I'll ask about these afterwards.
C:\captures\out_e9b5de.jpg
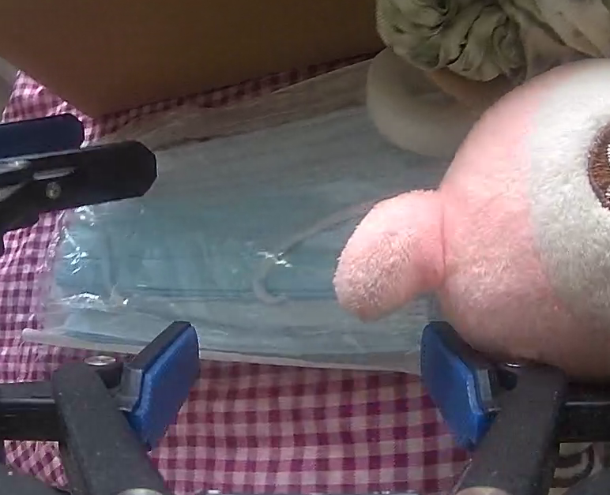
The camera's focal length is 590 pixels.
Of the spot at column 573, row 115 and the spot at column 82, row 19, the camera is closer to the spot at column 573, row 115.
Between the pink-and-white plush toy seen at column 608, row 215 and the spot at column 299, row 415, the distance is 0.12 m.
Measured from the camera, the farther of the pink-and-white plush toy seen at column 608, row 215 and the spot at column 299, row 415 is the spot at column 299, row 415.
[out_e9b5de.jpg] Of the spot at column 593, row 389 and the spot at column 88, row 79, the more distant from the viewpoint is the spot at column 88, row 79.
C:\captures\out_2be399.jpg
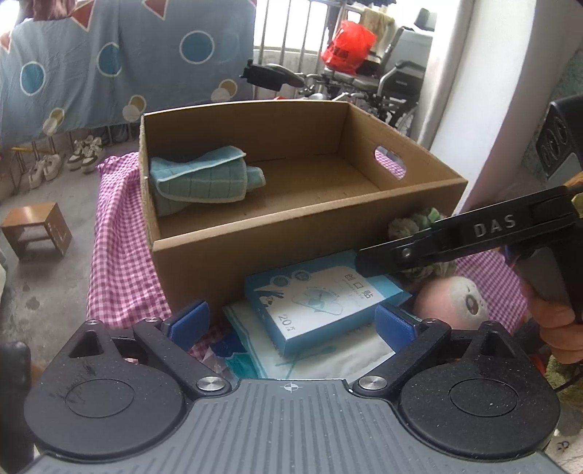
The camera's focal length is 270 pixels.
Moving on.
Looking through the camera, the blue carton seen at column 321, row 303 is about 0.18 m away.
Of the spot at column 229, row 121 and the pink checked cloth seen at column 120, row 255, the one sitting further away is the spot at column 229, row 121.
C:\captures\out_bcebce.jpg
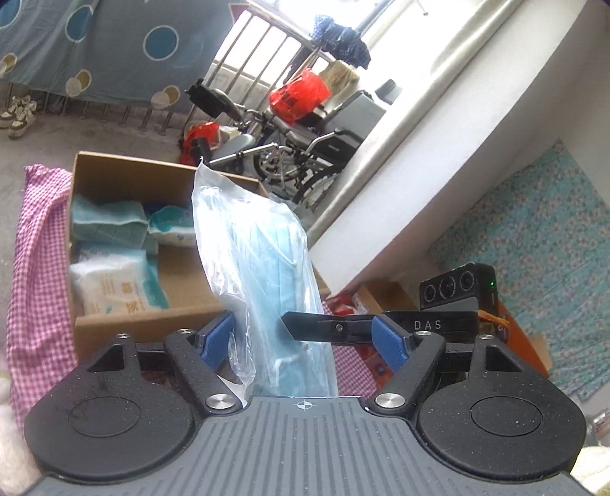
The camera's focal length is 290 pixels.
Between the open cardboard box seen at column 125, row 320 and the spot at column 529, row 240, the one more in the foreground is the open cardboard box seen at column 125, row 320.
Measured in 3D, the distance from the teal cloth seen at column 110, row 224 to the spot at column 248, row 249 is 0.29 m.
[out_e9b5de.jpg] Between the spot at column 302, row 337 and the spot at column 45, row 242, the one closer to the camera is the spot at column 302, row 337.
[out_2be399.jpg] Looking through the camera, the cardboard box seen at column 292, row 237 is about 0.20 m away.
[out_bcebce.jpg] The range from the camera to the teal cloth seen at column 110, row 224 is 0.33 m.
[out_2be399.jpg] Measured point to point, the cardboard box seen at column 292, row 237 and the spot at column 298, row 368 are 0.09 m apart.
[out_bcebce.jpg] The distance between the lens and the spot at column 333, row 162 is 1.40 m.
